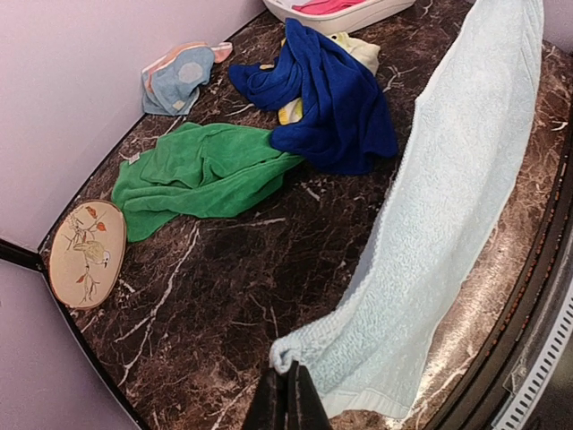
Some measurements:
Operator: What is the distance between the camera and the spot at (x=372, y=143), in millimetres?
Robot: around 423 mm
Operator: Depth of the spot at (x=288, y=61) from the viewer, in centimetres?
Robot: around 45.1 cm
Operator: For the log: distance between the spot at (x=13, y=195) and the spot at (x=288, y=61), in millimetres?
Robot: around 571 mm
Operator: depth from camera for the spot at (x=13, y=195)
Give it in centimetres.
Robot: around 44.1 cm
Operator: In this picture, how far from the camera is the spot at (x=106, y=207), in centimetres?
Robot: around 47.7 cm
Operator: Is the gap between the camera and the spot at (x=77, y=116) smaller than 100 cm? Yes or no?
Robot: yes
